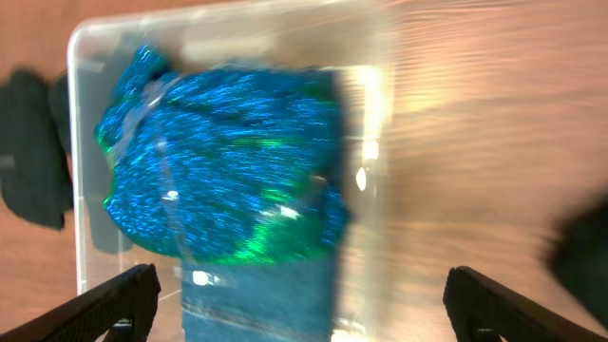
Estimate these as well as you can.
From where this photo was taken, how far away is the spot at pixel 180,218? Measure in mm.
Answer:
about 251 millimeters
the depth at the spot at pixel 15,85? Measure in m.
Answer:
about 0.459 meters
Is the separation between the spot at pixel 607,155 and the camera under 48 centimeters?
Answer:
yes
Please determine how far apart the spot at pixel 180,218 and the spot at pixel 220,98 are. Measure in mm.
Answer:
about 106 millimeters
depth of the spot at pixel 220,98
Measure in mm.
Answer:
about 214 millimeters
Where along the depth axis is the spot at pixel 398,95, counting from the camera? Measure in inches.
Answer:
about 12.2 inches
